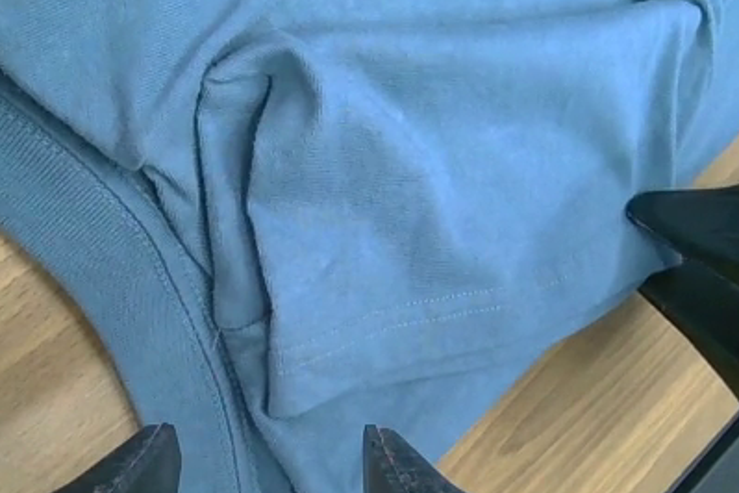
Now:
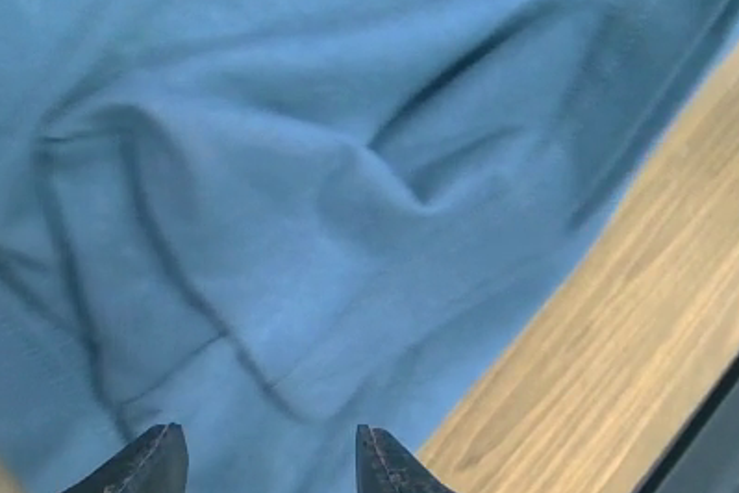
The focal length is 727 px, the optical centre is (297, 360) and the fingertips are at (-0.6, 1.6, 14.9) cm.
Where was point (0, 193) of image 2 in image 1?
[164, 122]
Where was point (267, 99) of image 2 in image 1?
[385, 85]
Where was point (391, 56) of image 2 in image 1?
[497, 66]
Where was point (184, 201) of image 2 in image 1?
[287, 164]
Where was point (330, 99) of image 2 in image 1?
[437, 96]
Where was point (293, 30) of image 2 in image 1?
[414, 25]
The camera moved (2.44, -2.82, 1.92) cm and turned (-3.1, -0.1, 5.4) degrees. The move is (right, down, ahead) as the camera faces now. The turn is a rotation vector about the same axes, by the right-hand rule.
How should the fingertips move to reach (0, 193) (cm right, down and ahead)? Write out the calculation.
In image 1: (164, 122)
Lens distortion: small
Corrected for the turn = (164, 122) rotated by (3.1, 0.1, -5.4) degrees = (139, 92)
Parallax in x = 139 − 0 = 139 px
Pixels from centre = 139 − 297 = -158 px
Depth = (focal length × move right − pixels from centre × move ahead) / parallax = (727 × 2.44 − (-158) × 1.92) / 139 = (1773.88 − (-303.36)) / 139 = 2077.24 / 139 = 14.9 cm
Right of the camera = (x − centre x) × depth / focal length = (0 − 297) × 14.9 / 727 = -6.1 cm
Down from the camera = (y − centre y) × depth / focal length = (193 − 360) × 14.9 / 727 = -3.4 cm
From the fingertips = (right, down, depth) − fingertips = (-6.1, -3.4, 14.9) − (-0.6, 1.6, 14.9) = (-5.5, -5.0, 0.0) cm
If I closed now, would that point be between the fingertips? no
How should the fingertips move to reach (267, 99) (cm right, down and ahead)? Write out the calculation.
In image 1: (385, 85)
Lens distortion: small
Corrected for the turn = (385, 85) rotated by (3.1, 0.1, -5.4) degrees = (360, 32)
Parallax in x = 360 − 267 = 93 px
Pixels from centre = 360 − 297 = 63 px
Depth = (focal length × move right − pixels from centre × move ahead) / parallax = (727 × 2.44 − 63 × 1.92) / 93 = (1773.88 − 120.96) / 93 = 1652.92 / 93 = 17.8 cm
Right of the camera = (x − centre x) × depth / focal length = (267 − 297) × 17.8 / 727 = -0.7 cm
Down from the camera = (y − centre y) × depth / focal length = (99 − 360) × 17.8 / 727 = -6.4 cm
From the fingertips = (right, down, depth) − fingertips = (-0.7, -6.4, 17.8) − (-0.6, 1.6, 14.9) = (-0.1, -8.0, 2.9) cm
If I closed now, would that point be between the fingertips? no
